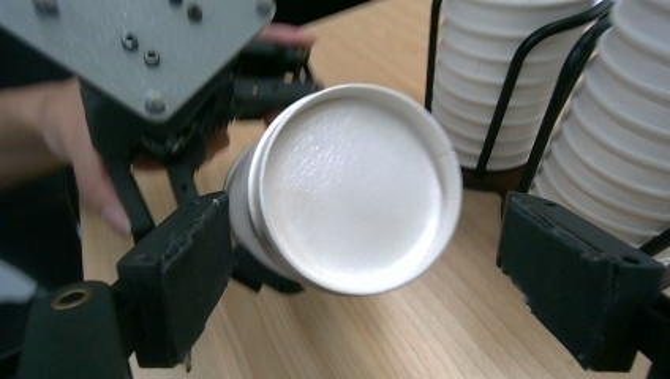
**Verify: the point at column 180, row 75 has smaller depth from the camera than the point at column 575, row 141. (yes/no)**
yes

**the depth at the point at column 470, row 152? Report lengths in centimetres. Answer in a sentence.**
From where the picture was taken, the point at column 470, row 152 is about 25.7 cm away.

**What's the 3D distance the point at column 550, row 149 to the point at column 526, row 32? Report lengths in centimetres. Answer in a sentence.**
The direct distance between the point at column 550, row 149 and the point at column 526, row 32 works out to 6.7 cm.

**Range to the point at column 226, row 357? Report lengths in centimetres. Answer in a sentence.**
The estimated depth of the point at column 226, row 357 from the camera is 21.0 cm.

**Could you estimate how far the point at column 526, row 32 is from the camera? Report lengths in centimetres. Answer in a sentence.**
Measured from the camera, the point at column 526, row 32 is 18.6 cm away.

**Quick one: the point at column 136, row 161 nearer the lens than the point at column 550, row 149? (yes/no)**
yes

